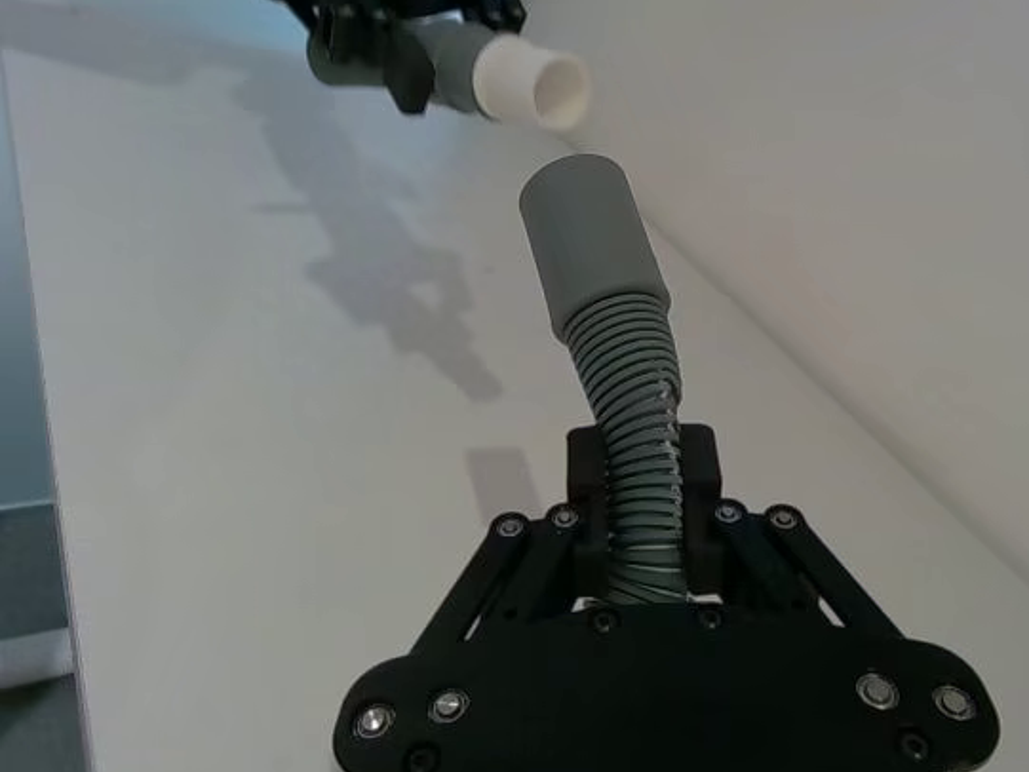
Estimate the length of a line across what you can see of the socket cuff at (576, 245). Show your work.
Actual size: about 2.8 cm
Edges: (534, 260), (642, 222)
Size in pixels = sqrt((642 - 534)^2 + (260 - 222)^2) = 114 px
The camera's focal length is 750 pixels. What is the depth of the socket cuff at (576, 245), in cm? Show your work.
Depth = focal length * actual size / size in pixels = 750 * 2.8 / 114 = 18.4 cm
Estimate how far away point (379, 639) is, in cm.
28.8
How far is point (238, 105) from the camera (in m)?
0.595
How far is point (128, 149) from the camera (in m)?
0.499
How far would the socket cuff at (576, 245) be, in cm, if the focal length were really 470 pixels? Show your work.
Depth = focal length * actual size / size in pixels = 470 * 2.8 / 114 = 11.5 cm
